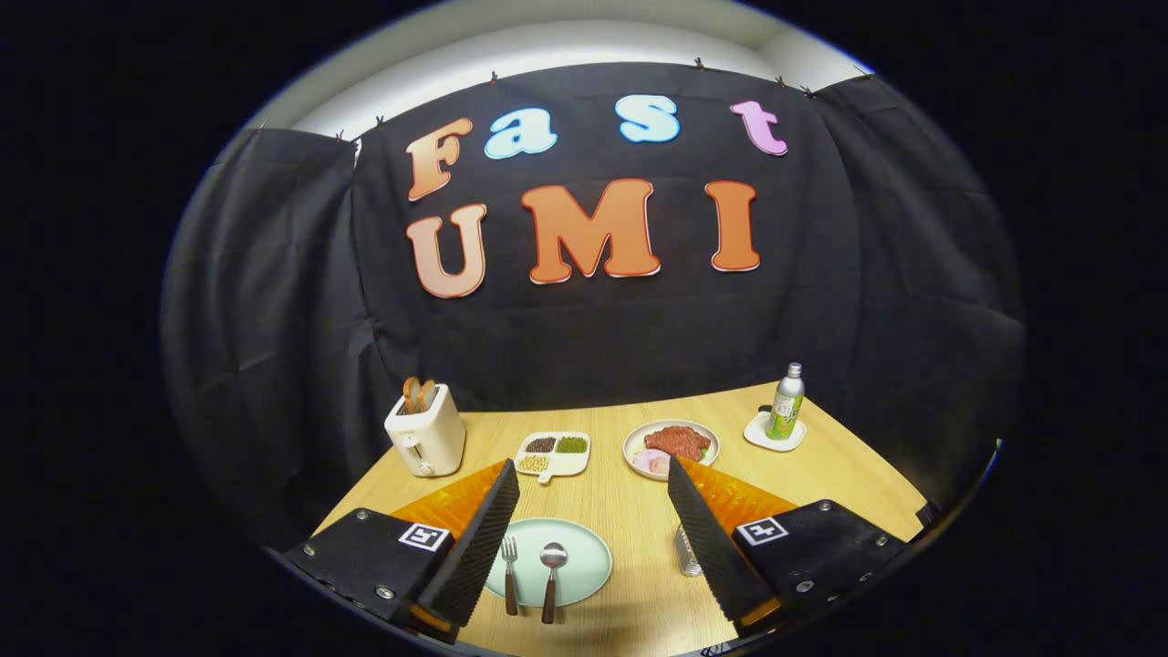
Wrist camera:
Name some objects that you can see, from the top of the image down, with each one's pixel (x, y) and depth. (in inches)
blue letter: [527, 130], 27.7 in
orange letter: [428, 151], 28.8 in
orange letter: [620, 214], 30.2 in
orange letter: [422, 233], 32.4 in
orange letter: [735, 252], 30.4 in
green bottle: [790, 391], 18.6 in
white coaster: [755, 432], 22.3 in
white toaster: [430, 443], 19.7 in
white divided tray: [559, 464], 21.8 in
silver spoon: [553, 555], 12.7 in

